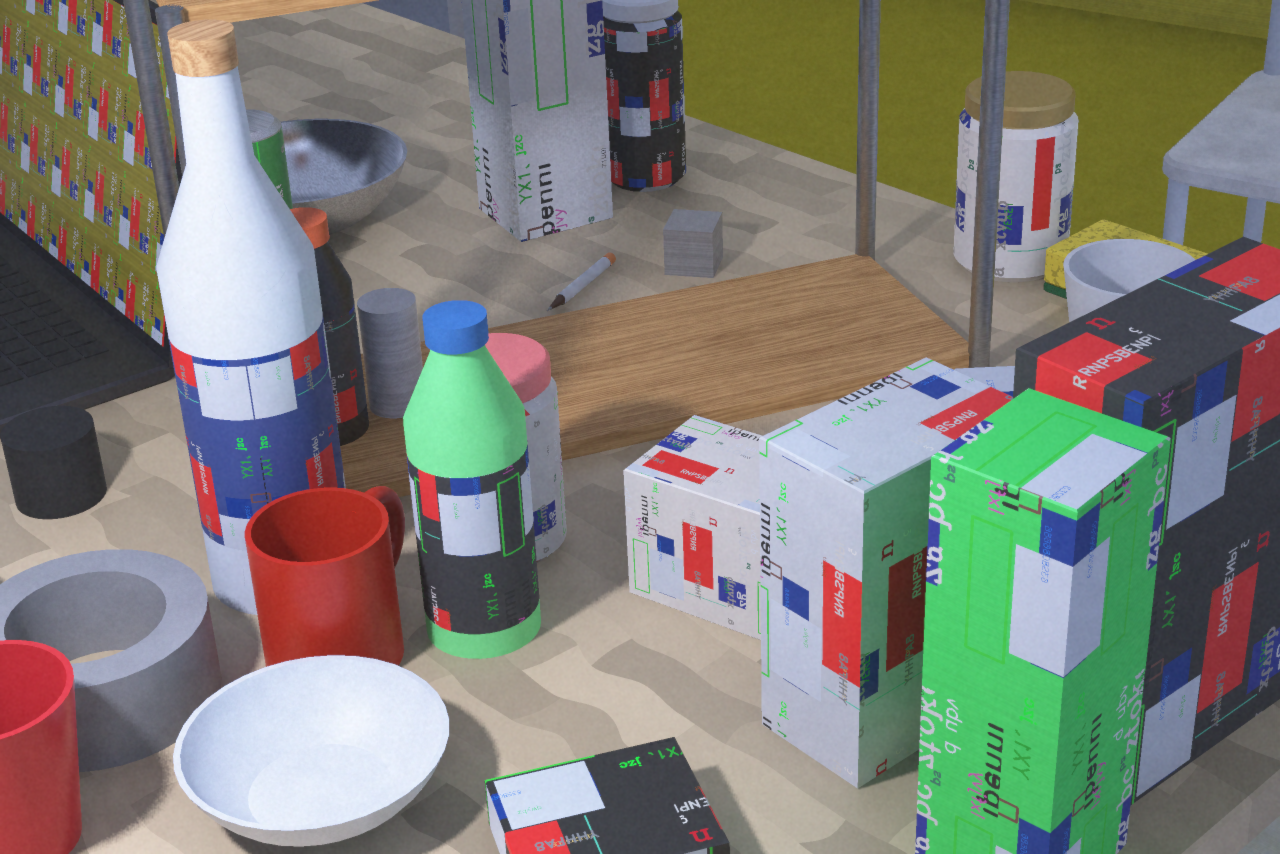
Depth to the bottle seen at (240, 318), please. Write numbers in words. Ninety-five centimetres.
Depth to the bowl seen at (312, 749), please. Write numbers in words. Ninety-three centimetres.
Depth to the cylinder seen at (390, 349), please. Write numbers in words. One hundred sixteen centimetres.
Depth to the cube seen at (693, 243), please. Write numbers in words. One hundred thirty-five centimetres.
Depth to point (636, 447), please. Write numbers in words. One hundred seventeen centimetres.
Depth to point (60, 154), please. Write numbers in words. One hundred thirty-five centimetres.
Need depth of point (1279, 820) from the camera. Write numbers in words. Two hundred twenty-five centimetres.
Does point (270, 42) fall at a range of less than 82 centimetres from the camera? Answer yes or no. No.
